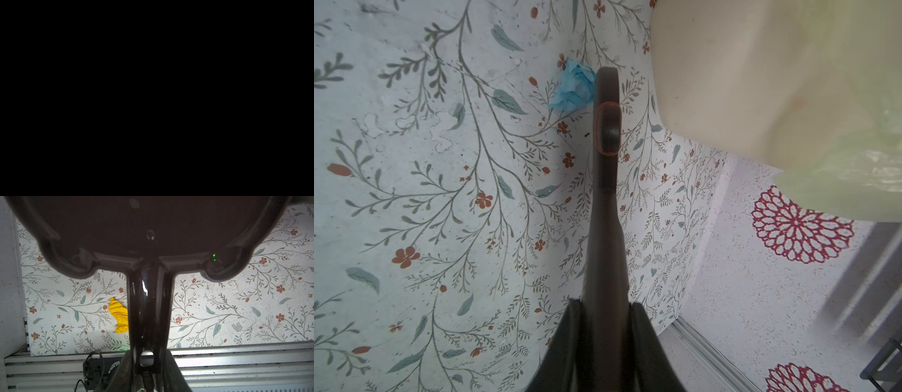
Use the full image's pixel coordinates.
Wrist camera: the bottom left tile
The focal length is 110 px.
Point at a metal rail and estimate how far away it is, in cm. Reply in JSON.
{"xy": [238, 359], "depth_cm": 26.8}
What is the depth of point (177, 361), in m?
0.275
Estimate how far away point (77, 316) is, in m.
0.281
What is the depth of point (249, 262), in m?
0.258
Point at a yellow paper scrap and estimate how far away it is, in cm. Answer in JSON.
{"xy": [119, 315], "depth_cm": 26.0}
